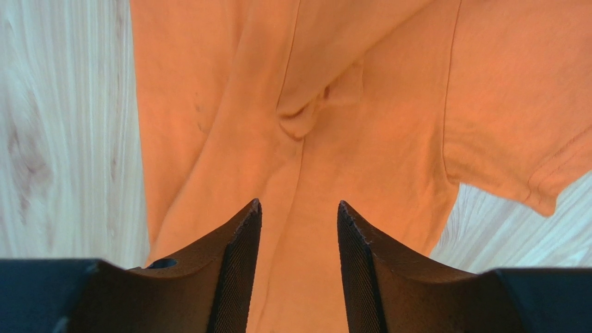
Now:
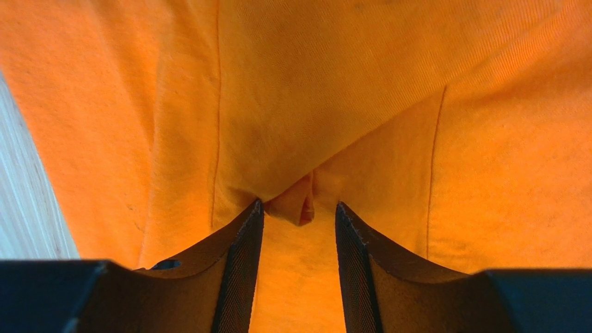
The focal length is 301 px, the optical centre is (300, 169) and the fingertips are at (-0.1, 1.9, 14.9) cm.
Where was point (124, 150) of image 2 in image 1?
[207, 51]
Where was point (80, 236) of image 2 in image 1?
[148, 134]
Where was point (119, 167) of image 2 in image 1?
[197, 68]
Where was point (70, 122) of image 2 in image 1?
[166, 26]
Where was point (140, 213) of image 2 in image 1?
[205, 113]
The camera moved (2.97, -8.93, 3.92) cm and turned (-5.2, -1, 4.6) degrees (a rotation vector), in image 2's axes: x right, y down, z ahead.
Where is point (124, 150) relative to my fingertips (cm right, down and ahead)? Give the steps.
In image 1: (207, 51)
Lens distortion: small
Corrected for the turn = (207, 51) rotated by (5.2, 1, -4.6) degrees = (199, 27)
Shift in y = 27 − 150 = -123 px
Pixels from centre = 27 − 169 = -142 px
Depth = (focal length × move down − pixels from centre × move ahead) / shift = (301 × (-8.93) − (-142) × 3.92) / (-123) = (-2687.93 − (-556.64)) / (-123) = -2131.29 / (-123) = 17.3 cm
Right of the camera = (x − centre x) × depth / focal length = (124 − 300) × 17.3 / 301 = -10.1 cm
Down from the camera = (y − centre y) × depth / focal length = (150 − 169) × 17.3 / 301 = -1.1 cm
From the fingertips = (right, down, depth) − fingertips = (-10.1, -1.1, 17.3) − (-0.1, 1.9, 14.9) = (-10.0, -3.0, 2.4) cm
Between the fingers? no
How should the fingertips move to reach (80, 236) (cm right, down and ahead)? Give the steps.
In image 1: (148, 134)
Lens distortion: small
Corrected for the turn = (148, 134) rotated by (5.2, 1, -4.6) degrees = (149, 119)
Shift in y = 119 − 236 = -117 px
Pixels from centre = 119 − 169 = -50 px
Depth = (focal length × move down − pixels from centre × move ahead) / shift = (301 × (-8.93) − (-50) × 3.92) / (-117) = (-2687.93 − (-196)) / (-117) = -2491.93 / (-117) = 21.3 cm
Right of the camera = (x − centre x) × depth / focal length = (80 − 300) × 21.3 / 301 = -15.6 cm
Down from the camera = (y − centre y) × depth / focal length = (236 − 169) × 21.3 / 301 = 4.7 cm
From the fingertips = (right, down, depth) − fingertips = (-15.6, 4.7, 21.3) − (-0.1, 1.9, 14.9) = (-15.5, 2.8, 6.4) cm
Between the fingers? no
